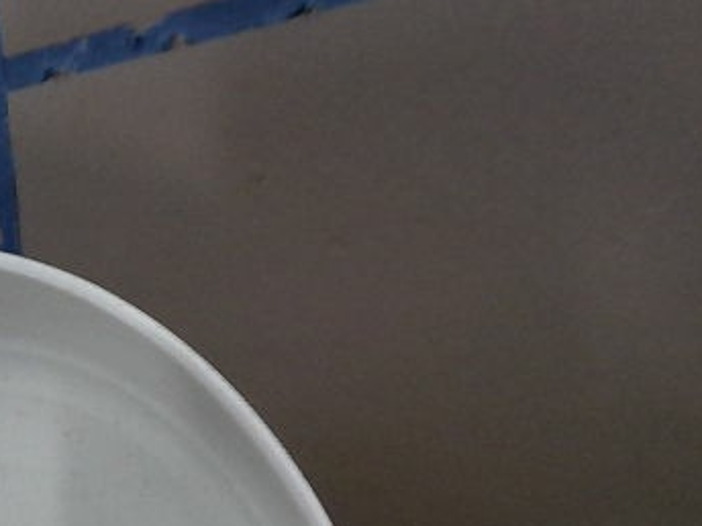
Say the depth of point (358, 284). Answer in a sentence.
I'd say 22.5 centimeters.
So how far is point (245, 178) from point (394, 33)? Answer in a sentence.
That's roughly 5.0 centimeters.
Please report the distance between the lens and point (245, 178). Tell me briefly.
23.7 centimeters, roughly.
Can you tell how far point (141, 121) is from the camera? Tell me briefly.
Estimated at 24.8 centimeters.
Where along the depth axis is point (656, 396), counting from the camera? Tell me briefly.
Close to 20.0 centimeters.
How far from the camera would you say point (394, 33) is? Tell me briefly.
Roughly 22.4 centimeters.
